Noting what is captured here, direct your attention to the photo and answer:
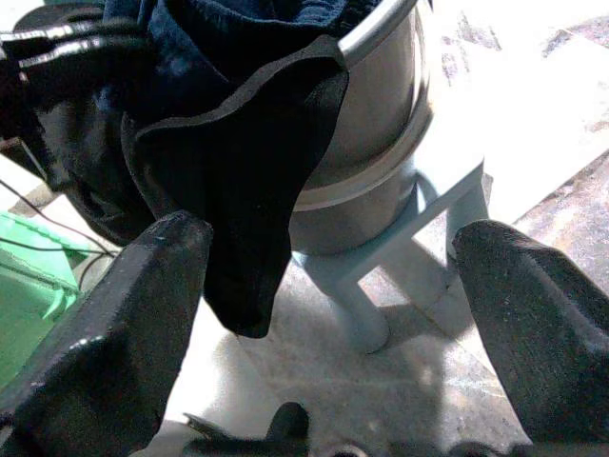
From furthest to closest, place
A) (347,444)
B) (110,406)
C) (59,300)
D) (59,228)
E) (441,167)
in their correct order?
(59,228) → (59,300) → (347,444) → (441,167) → (110,406)

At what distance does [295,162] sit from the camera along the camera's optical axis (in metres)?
0.251

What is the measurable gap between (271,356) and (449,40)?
2.865ft

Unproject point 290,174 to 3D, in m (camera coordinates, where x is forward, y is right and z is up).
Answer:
(0.257, -0.009, 0.034)

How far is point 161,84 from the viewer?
0.242 meters

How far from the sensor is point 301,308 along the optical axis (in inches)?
30.25

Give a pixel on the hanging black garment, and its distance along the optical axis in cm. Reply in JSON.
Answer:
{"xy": [248, 171], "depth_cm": 24.3}

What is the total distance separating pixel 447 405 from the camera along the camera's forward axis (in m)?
0.609

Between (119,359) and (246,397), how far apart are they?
73.5cm

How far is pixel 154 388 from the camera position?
7.0cm

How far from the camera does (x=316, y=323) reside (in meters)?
0.743

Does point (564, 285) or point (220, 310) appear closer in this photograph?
point (564, 285)

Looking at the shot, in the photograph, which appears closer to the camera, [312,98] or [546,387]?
[546,387]

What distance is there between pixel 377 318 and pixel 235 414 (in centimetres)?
32.8

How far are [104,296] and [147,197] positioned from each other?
0.205 meters

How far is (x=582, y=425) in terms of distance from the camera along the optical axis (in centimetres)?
6.1

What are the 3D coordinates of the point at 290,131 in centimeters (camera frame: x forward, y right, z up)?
(23.6, -0.8, 5.8)

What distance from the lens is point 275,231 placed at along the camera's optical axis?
10.71 inches
